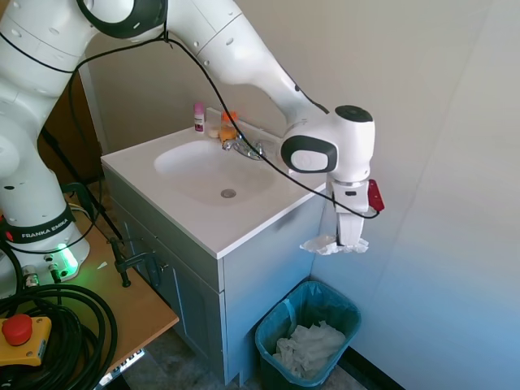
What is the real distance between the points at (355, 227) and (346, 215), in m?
0.029
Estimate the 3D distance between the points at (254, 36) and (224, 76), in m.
0.079
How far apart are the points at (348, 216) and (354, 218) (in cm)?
1.2
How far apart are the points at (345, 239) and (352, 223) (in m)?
0.039
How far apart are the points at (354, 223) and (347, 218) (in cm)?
1.6
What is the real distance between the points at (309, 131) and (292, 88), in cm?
12.0
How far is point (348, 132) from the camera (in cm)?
56.7
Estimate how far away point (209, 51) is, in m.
0.502
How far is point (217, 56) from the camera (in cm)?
50.5
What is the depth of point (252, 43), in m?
0.511
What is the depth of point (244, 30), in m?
0.499
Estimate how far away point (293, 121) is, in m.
0.643
